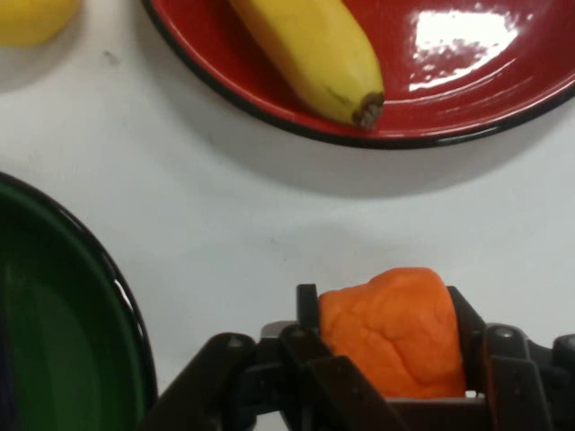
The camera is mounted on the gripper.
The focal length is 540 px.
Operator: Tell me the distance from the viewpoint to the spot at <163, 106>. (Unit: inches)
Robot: About 10.5 inches
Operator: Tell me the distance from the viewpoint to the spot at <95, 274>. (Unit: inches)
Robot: About 8.9 inches
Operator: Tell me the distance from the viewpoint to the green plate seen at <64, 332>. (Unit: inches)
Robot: About 9.6 inches
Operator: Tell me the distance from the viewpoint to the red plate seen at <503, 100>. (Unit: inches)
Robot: About 9.5 inches
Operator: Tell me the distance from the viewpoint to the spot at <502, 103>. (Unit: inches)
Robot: About 9.4 inches
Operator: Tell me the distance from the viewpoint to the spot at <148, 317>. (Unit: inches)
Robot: About 9.8 inches
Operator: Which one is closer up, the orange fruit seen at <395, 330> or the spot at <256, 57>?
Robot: The orange fruit seen at <395, 330>
